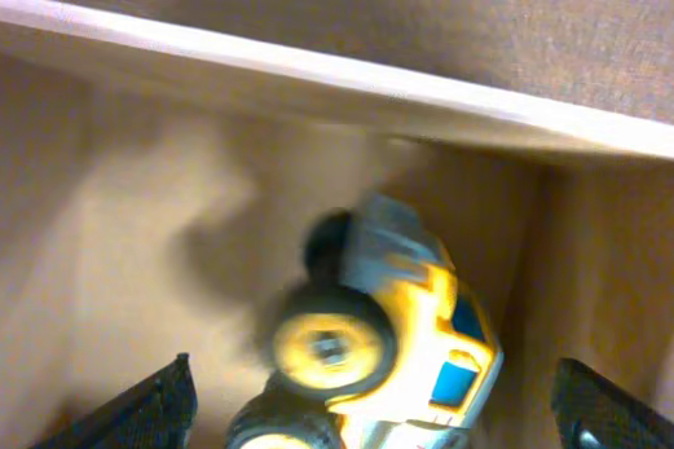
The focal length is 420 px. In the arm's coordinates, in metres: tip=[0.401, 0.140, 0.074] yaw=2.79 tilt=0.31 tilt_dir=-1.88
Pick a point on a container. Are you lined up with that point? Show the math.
Container: at (339, 78)
Where the gripper would land: (362, 359)
Error right in the image ≈ -0.004 m
Error up in the image ≈ 0.063 m
Image right, in the arm's axes = (cos(yaw), sin(yaw)) = (cos(2.79), sin(2.79)) = (-0.939, 0.344)
Image up, in the arm's axes = (-sin(yaw), cos(yaw)) = (-0.344, -0.939)
Move = error right × image right + error up × image up = -0.004 × (-0.939, 0.344) + 0.063 × (-0.344, -0.939) = (-0.018, -0.061) m
Target = tip + move = (0.401, 0.140) + (-0.018, -0.061) = (0.383, 0.079) m
Distance to move = √((-0.018)² + (-0.061)²) = 0.064 m
Lined up (within 0.02 m)? 0.064 ≥ 0.02, so no
